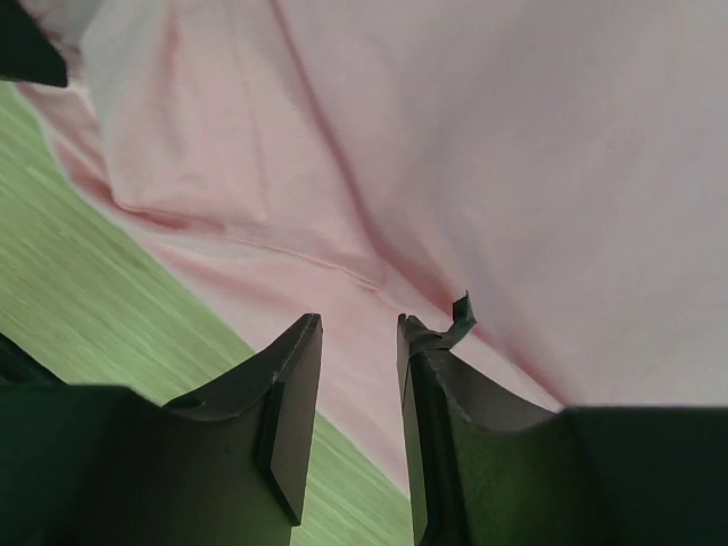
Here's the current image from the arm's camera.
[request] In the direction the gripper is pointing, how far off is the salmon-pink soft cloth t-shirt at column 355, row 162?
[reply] 0.089 m
